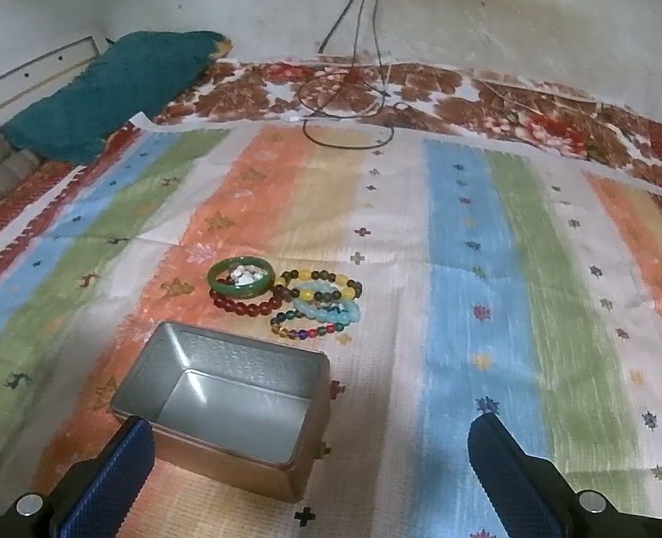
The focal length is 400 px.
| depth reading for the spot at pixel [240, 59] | 104.9 cm |
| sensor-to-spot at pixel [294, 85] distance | 91.5 cm |
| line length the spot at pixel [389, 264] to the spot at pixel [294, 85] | 67.3 cm |
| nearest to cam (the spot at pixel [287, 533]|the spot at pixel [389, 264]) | the spot at pixel [287, 533] |
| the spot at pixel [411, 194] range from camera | 56.5 cm |
